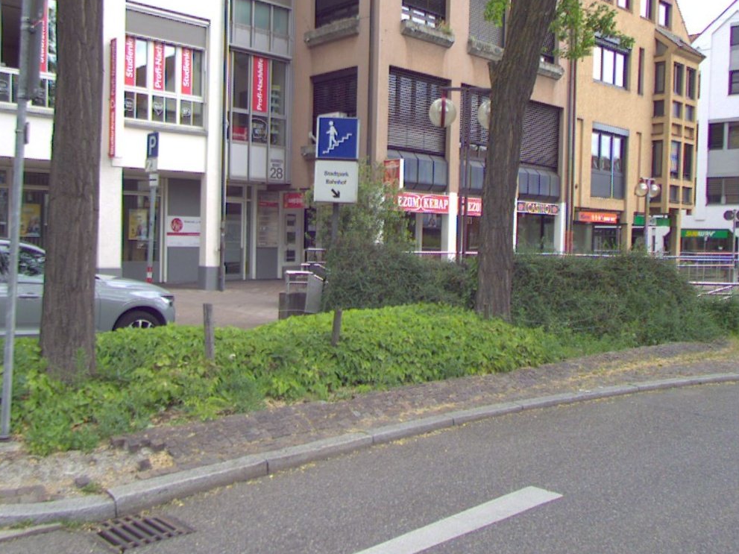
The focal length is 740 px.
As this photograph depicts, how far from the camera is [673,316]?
11887 mm

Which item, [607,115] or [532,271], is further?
[607,115]

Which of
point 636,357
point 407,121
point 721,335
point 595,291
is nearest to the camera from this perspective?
point 636,357

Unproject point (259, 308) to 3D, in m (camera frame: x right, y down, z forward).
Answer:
(-2.40, 0.65, 15.89)

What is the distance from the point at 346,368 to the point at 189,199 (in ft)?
52.8

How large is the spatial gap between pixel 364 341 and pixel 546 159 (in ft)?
71.3

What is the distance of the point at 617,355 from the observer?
9.54 m

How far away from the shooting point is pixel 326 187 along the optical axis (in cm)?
1310

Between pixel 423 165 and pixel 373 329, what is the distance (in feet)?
48.7

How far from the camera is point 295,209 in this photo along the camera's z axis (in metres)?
25.6

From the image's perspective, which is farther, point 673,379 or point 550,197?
point 550,197

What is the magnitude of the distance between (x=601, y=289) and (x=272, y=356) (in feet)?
23.3

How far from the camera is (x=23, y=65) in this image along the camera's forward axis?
4785mm

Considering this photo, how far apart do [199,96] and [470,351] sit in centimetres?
1408

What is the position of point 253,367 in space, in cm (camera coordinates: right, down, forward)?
(-110, 81, 691)

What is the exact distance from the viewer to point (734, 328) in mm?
13203

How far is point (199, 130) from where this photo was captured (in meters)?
19.6

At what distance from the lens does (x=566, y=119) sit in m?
27.8

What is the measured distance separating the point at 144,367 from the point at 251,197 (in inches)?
724

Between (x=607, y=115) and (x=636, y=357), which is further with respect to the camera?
(x=607, y=115)

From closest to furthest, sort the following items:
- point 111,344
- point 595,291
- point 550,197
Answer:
point 111,344 < point 595,291 < point 550,197

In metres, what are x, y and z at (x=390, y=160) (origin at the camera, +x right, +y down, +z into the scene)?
(0.56, -3.13, 20.76)

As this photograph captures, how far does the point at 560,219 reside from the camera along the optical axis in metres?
28.2
